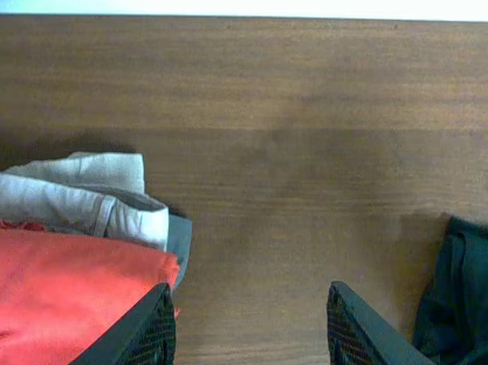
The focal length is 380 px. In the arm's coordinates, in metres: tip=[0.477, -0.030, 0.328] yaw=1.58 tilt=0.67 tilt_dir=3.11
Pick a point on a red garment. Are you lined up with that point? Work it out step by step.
Red garment: pixel (1, 300)
Where the gripper would land if lowered vertically: (243, 261)
Offset right in the picture ≈ -0.168 m
Offset up in the picture ≈ -0.022 m
Picture right, in the arm's axes = (cos(yaw), sin(yaw)) = (cos(1.58), sin(1.58)) = (-0.009, 1.000)
Picture up, in the arm's axes = (-sin(yaw), cos(yaw)) = (-1.000, -0.009)
Move = offset right * picture right + offset up * picture up = -0.168 * (-0.009, 1.000) + (-0.022) * (-1.000, -0.009) = (0.024, -0.168) m
Goal = tip + move = (0.477, -0.030) + (0.024, -0.168) = (0.501, -0.198) m
Distance to move = sqrt(0.024^2 + (-0.168)^2) = 0.170 m
Lined up (within 0.02 m)? 0.170 >= 0.02, so no
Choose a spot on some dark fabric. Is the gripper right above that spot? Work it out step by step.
Dark fabric: pixel (478, 337)
Where the gripper would land if lowered vertically: (243, 261)
Offset right in the picture ≈ 0.250 m
Offset up in the picture ≈ -0.077 m
Picture right, in the arm's axes = (cos(yaw), sin(yaw)) = (cos(1.58), sin(1.58)) = (-0.009, 1.000)
Picture up, in the arm's axes = (-sin(yaw), cos(yaw)) = (-1.000, -0.009)
Move = offset right * picture right + offset up * picture up = 0.250 * (-0.009, 1.000) + (-0.077) * (-1.000, -0.009) = (0.075, 0.251) m
Goal = tip + move = (0.477, -0.030) + (0.075, 0.251) = (0.552, 0.221) m
Distance to move = sqrt(0.075^2 + 0.251^2) = 0.262 m
Lined up (within 0.02 m)? 0.262 >= 0.02, so no
